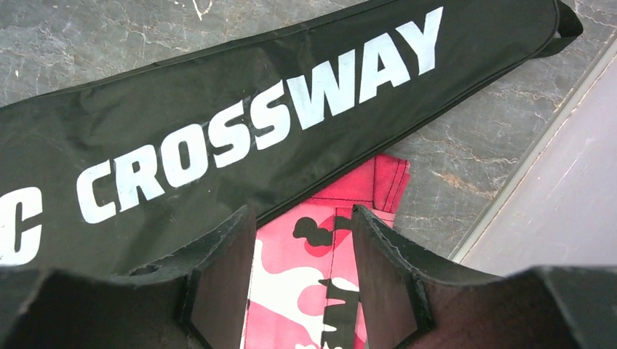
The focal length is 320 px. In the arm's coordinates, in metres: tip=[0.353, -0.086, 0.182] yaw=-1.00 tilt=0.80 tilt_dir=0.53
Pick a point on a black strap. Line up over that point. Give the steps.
Black strap: at (570, 25)
Going straight down, the gripper lands at: (298, 180)
Offset right in the picture ≈ 0.253 m
Offset up in the picture ≈ 0.144 m
Picture right, in the arm's axes = (cos(yaw), sin(yaw)) = (cos(-1.00), sin(-1.00)) = (0.540, -0.841)
Picture up, in the arm's axes = (-sin(yaw), cos(yaw)) = (0.841, 0.540)
Move = offset right · picture right + offset up · picture up = 0.253 · (0.540, -0.841) + 0.144 · (0.841, 0.540) = (0.258, -0.135) m
Target = tip + move = (0.353, -0.086) + (0.258, -0.135) = (0.611, -0.221) m
Distance to move = √(0.258² + (-0.135)²) = 0.291 m
Already lined up (within 0.02 m)? 0.291 ≥ 0.02, so no
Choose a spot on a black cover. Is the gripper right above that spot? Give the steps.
Black cover: at (193, 137)
Going straight down, the gripper lands at: (298, 180)
Offset right in the picture ≈ -0.095 m
Offset up in the picture ≈ 0.039 m
Picture right, in the arm's axes = (cos(yaw), sin(yaw)) = (cos(-1.00), sin(-1.00)) = (0.540, -0.841)
Picture up, in the arm's axes = (-sin(yaw), cos(yaw)) = (0.841, 0.540)
Move = offset right · picture right + offset up · picture up = -0.095 · (0.540, -0.841) + 0.039 · (0.841, 0.540) = (-0.019, 0.101) m
Target = tip + move = (0.353, -0.086) + (-0.019, 0.101) = (0.334, 0.015) m
Distance to move = √((-0.019)² + 0.101²) = 0.103 m
Lined up (within 0.02 m)? 0.103 ≥ 0.02, so no
